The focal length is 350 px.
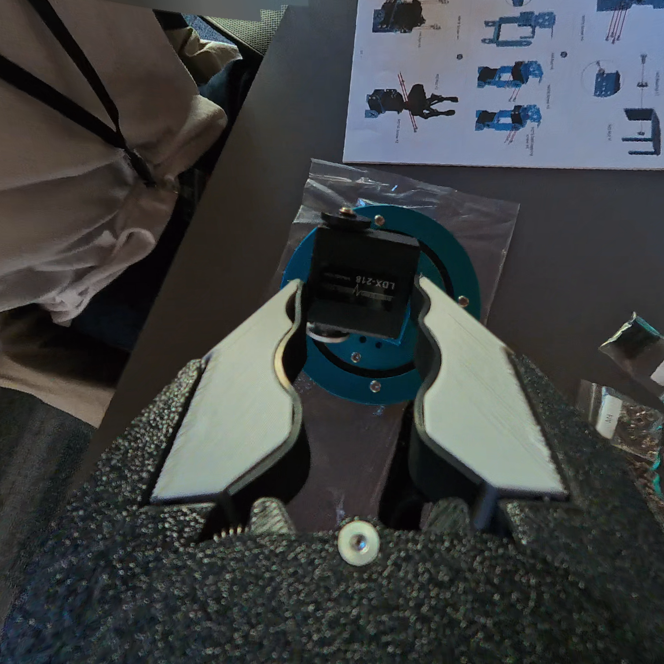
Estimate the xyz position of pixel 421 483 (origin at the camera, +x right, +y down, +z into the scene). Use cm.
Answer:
(2.0, 3.2, 7.6)

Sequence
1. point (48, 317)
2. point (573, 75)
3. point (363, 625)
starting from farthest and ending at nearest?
point (48, 317) > point (573, 75) > point (363, 625)

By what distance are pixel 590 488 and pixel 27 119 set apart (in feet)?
1.520

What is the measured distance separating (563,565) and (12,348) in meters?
0.625

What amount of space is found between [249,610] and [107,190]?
48.7 cm

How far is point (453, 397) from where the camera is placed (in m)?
0.079

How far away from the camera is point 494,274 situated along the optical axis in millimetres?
267

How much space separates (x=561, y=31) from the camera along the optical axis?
0.270 m

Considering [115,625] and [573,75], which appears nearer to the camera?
[115,625]

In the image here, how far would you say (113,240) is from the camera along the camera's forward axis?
44.9cm

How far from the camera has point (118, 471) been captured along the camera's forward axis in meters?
0.071

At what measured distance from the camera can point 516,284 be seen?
0.264 meters

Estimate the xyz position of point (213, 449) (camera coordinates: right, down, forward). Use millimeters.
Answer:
(-22, 23, 73)

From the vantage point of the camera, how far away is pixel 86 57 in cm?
32.5

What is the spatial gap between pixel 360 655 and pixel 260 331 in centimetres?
7.6

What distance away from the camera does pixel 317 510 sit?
27.9cm

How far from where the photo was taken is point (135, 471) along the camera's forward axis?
0.070 metres

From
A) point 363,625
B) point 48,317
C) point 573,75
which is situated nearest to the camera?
point 363,625

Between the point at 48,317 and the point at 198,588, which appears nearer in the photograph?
the point at 198,588

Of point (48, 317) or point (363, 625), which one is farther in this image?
point (48, 317)

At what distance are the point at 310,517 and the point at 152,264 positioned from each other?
0.373 metres

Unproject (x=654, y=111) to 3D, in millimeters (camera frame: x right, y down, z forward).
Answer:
(258, -175, 251)

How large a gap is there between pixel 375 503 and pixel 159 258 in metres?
0.398
